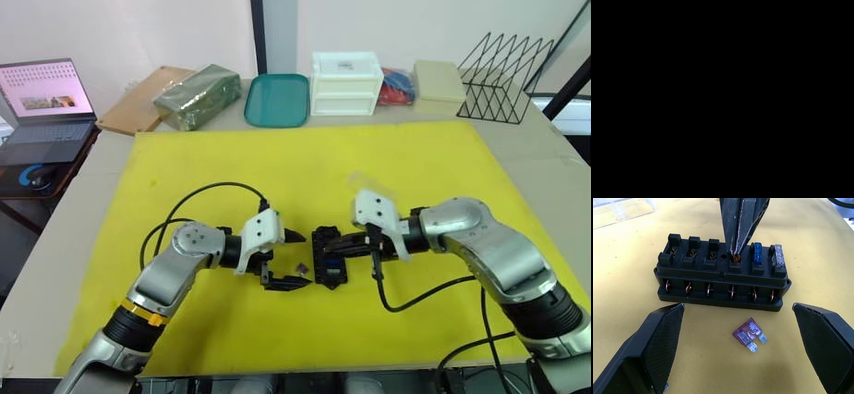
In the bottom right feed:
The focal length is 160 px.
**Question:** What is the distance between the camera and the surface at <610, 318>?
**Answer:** ~11.5 centimetres

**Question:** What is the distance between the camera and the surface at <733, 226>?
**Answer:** ~9.7 centimetres

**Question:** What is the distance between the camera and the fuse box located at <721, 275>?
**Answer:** ~11.3 centimetres

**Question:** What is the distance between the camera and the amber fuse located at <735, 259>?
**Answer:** ~11.0 centimetres

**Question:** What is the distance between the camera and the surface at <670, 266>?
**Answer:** ~11.1 centimetres

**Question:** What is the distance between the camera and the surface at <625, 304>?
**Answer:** ~12.3 centimetres

